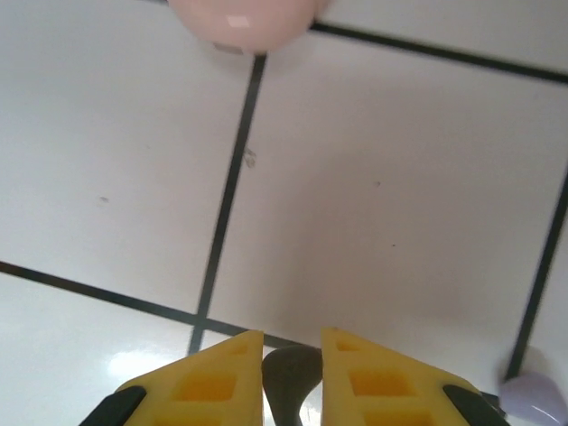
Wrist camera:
i need the depth for the point at (478, 385)
[A] 231 millimeters [B] 53 millimeters [C] 111 millimeters

C

please estimate depth for the pink round case at (244, 17)
[A] 144 millimeters [B] 97 millimeters

B

How far away does the point at (65, 191) sit from the point where this was shot?
[A] 282 millimeters [B] 183 millimeters [C] 77 millimeters [D] 119 millimeters

D

Tell me the distance from the camera to the small black earbud at (293, 379).
[A] 94 millimeters [B] 193 millimeters [C] 135 millimeters [D] 277 millimeters

A

Give the depth of the point at (530, 83) relative to the camera.
[A] 220 millimeters [B] 106 millimeters

B

Work out how far the point at (182, 318) is from the camera's viewpoint.
[A] 73 millimeters [B] 117 millimeters [C] 190 millimeters

B

quick q: the point at (562, 133) under 60 millimeters from the cam?
[A] No [B] Yes

A

